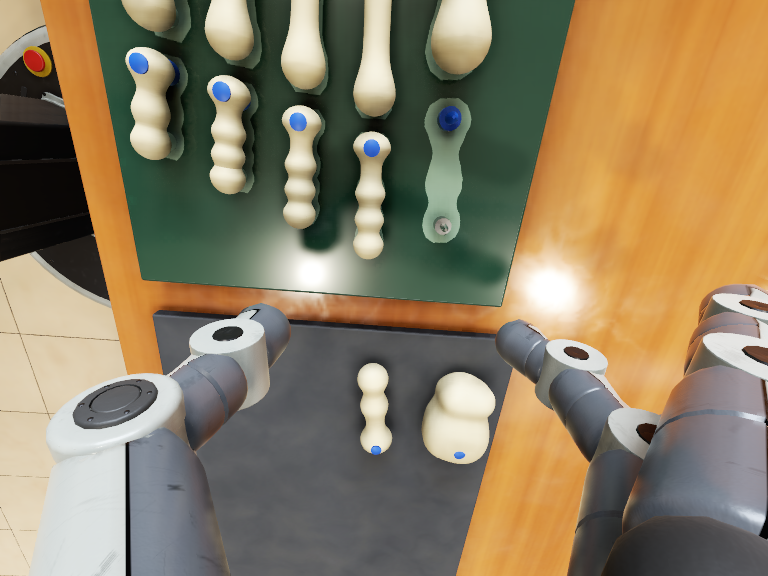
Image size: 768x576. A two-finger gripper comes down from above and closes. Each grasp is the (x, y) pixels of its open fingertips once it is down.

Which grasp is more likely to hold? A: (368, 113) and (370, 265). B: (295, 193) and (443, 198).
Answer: A

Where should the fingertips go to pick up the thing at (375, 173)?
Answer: [[336, 195], [402, 196]]

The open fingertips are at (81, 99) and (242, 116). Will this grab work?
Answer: No

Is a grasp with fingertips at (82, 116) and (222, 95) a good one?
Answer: No

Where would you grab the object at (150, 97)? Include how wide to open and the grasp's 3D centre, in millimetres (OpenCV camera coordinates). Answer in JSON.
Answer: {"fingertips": [[127, 98], [200, 118]], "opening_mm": 37, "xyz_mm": [-116, -94, 180]}

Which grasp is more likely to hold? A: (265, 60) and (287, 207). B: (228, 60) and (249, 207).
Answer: B

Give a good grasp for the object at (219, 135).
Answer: [[201, 132], [272, 144]]

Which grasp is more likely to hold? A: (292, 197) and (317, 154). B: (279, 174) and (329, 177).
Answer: B

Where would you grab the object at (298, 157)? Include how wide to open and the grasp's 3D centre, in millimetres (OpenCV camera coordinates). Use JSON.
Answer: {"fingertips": [[270, 164], [339, 172]], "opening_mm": 38, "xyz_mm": [-44, -67, 192]}

